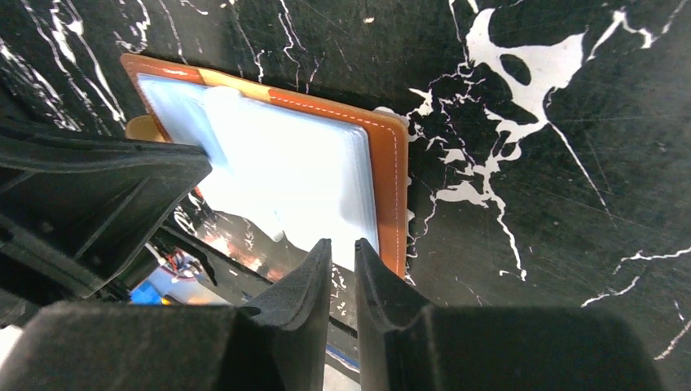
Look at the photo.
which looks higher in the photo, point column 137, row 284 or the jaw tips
In the photo, the jaw tips appear higher than point column 137, row 284.

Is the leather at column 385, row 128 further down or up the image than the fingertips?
In the image, the leather at column 385, row 128 appears further up.

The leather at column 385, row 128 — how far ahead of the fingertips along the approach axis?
Along the gripper's pointing direction, the leather at column 385, row 128 lies ahead of the fingertips by 0.015 metres.

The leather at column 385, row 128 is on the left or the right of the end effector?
Relative to the gripper, the leather at column 385, row 128 is on the right.

